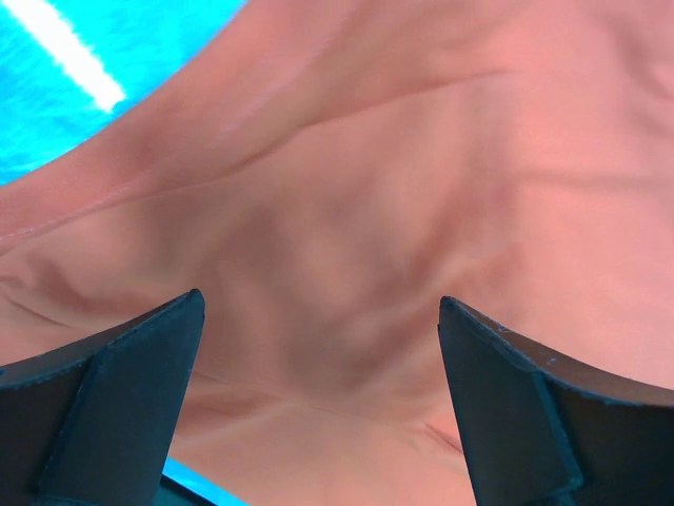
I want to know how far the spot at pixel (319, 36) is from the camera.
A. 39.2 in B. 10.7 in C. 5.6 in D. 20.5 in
C
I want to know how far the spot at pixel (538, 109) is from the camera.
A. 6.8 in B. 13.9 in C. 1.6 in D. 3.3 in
A
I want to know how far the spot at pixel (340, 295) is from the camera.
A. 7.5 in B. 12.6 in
A
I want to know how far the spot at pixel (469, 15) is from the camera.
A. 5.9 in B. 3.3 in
A
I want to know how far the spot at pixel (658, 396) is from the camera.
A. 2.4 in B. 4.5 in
A
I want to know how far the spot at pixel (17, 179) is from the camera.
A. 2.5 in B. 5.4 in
B
